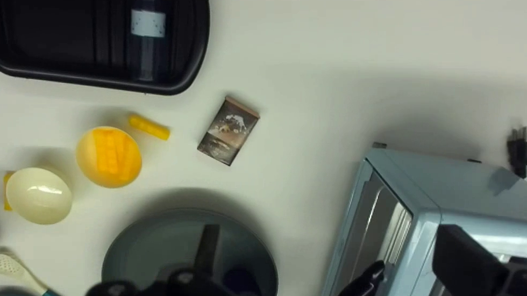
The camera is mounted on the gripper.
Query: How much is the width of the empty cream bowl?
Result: 8.4 cm.
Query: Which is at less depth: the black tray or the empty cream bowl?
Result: The black tray.
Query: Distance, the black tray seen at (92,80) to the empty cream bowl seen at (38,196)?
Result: 18.2 cm.
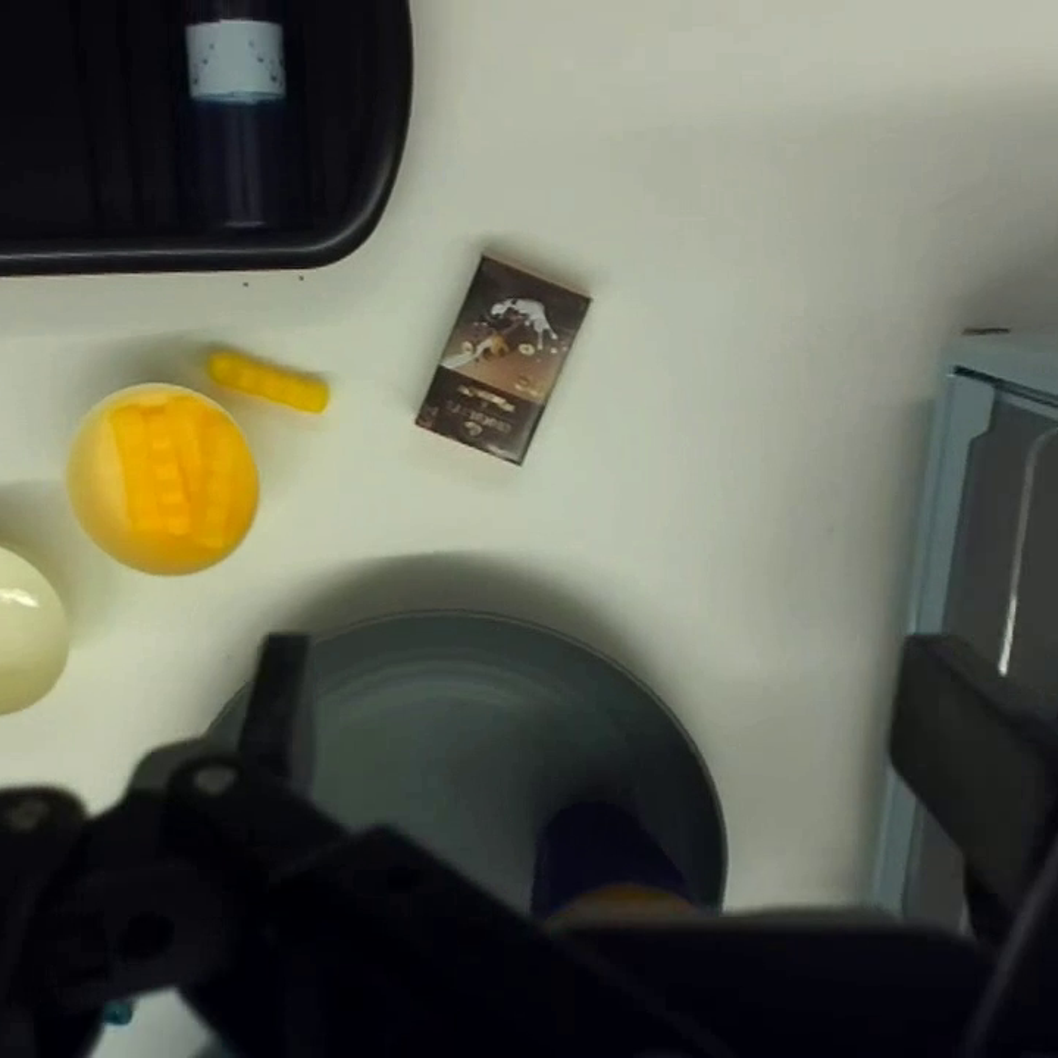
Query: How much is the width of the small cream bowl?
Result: 7.8 cm.
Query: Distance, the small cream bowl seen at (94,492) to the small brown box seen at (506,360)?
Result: 17.7 cm.
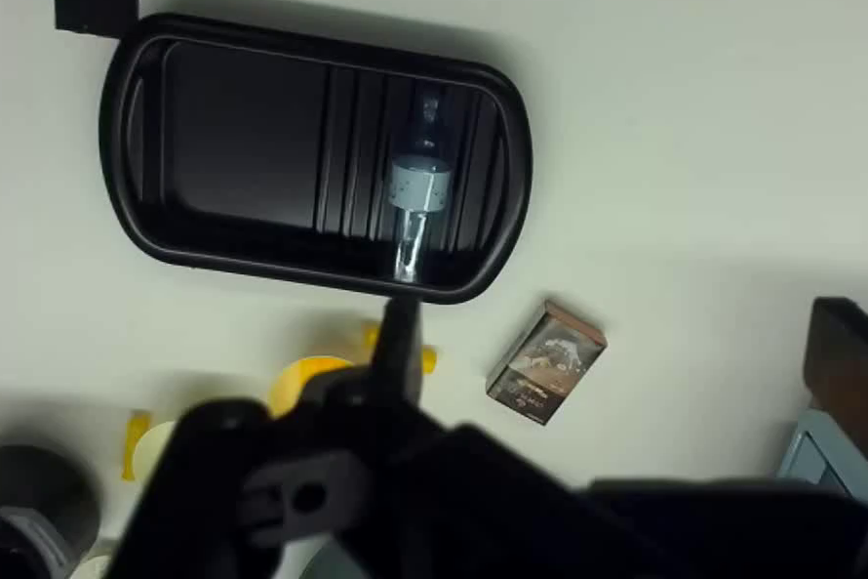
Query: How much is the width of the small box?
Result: 5.2 cm.
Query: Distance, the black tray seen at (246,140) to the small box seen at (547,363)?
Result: 24.2 cm.
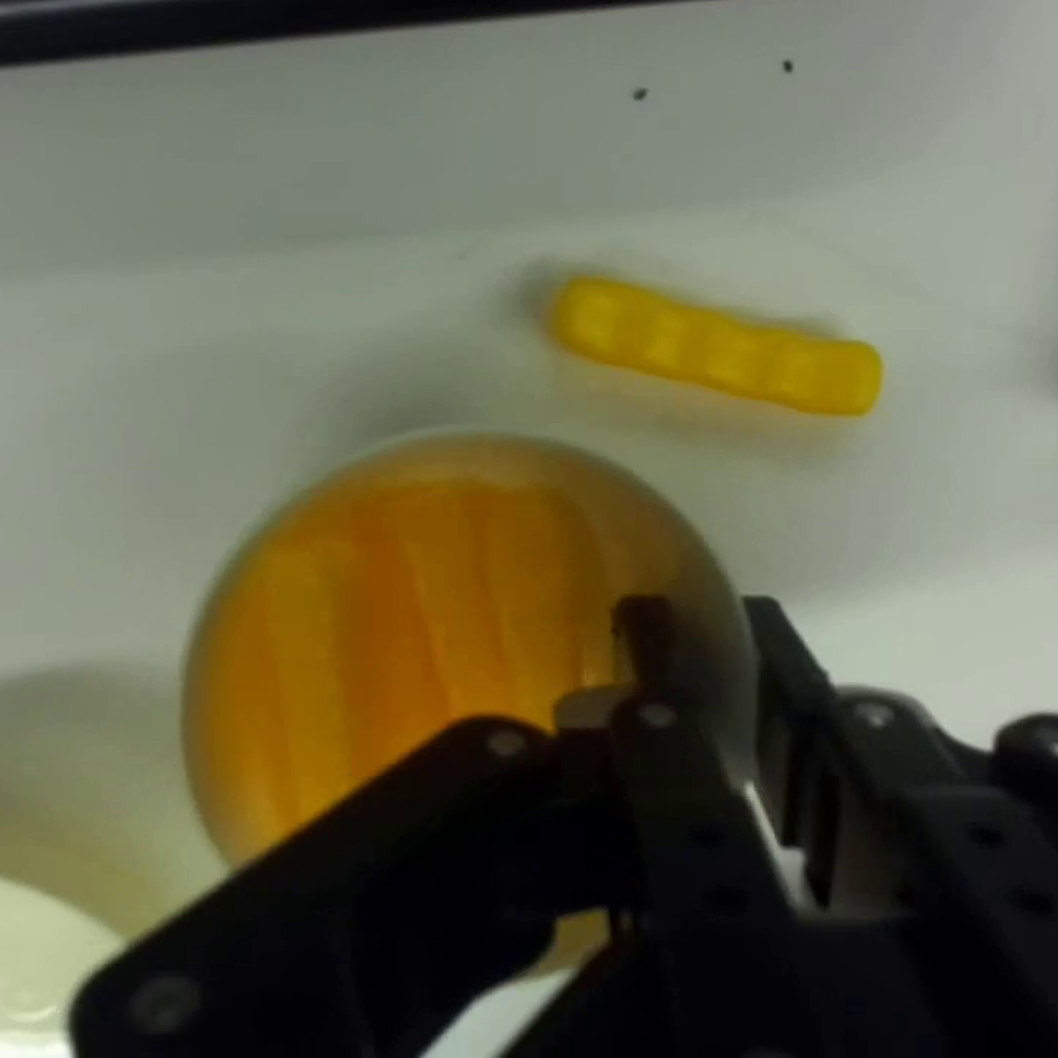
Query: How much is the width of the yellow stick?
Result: 1.2 cm.
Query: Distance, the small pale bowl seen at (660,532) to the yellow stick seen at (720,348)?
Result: 3.0 cm.
